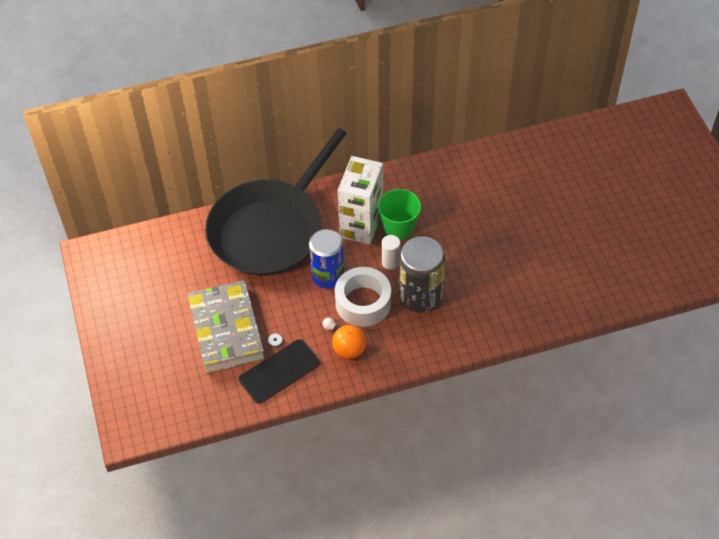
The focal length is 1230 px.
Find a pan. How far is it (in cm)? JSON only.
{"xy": [267, 221], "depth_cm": 259.3}
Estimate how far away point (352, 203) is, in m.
2.462
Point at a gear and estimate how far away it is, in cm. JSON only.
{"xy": [274, 342], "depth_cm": 241.7}
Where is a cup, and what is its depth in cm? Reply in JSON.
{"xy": [399, 213], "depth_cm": 258.7}
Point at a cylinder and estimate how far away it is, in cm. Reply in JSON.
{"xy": [390, 252], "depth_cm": 247.0}
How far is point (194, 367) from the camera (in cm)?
240.0
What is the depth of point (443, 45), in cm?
284.9
